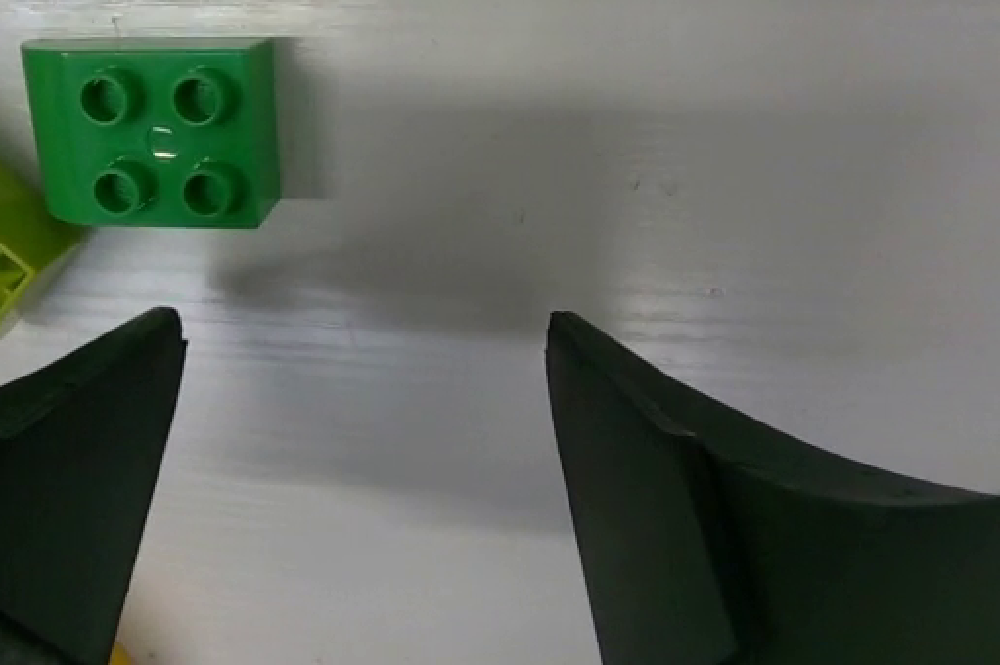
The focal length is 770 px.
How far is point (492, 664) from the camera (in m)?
0.190
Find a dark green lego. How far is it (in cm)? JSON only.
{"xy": [153, 128], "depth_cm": 13.2}
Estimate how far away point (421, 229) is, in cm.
15.3
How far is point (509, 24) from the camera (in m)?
0.138
